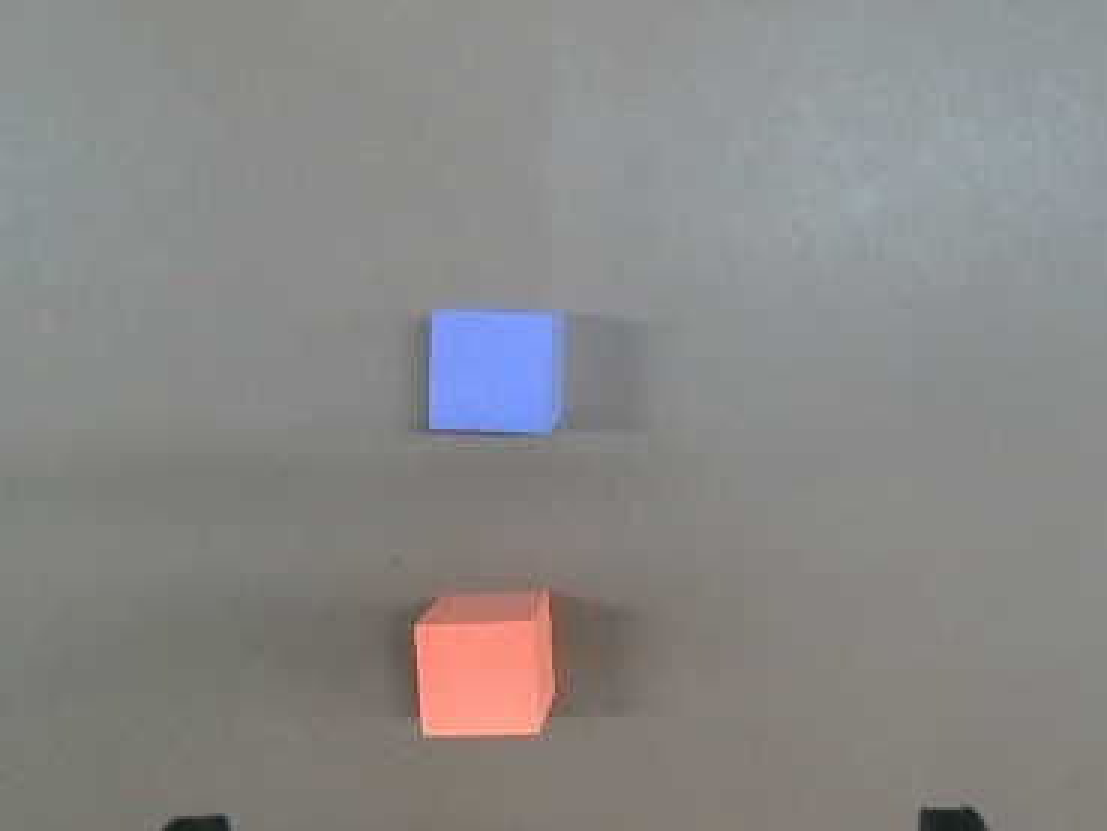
> Edge to edge, how wide is the sky-blue block?
6.7 centimeters.
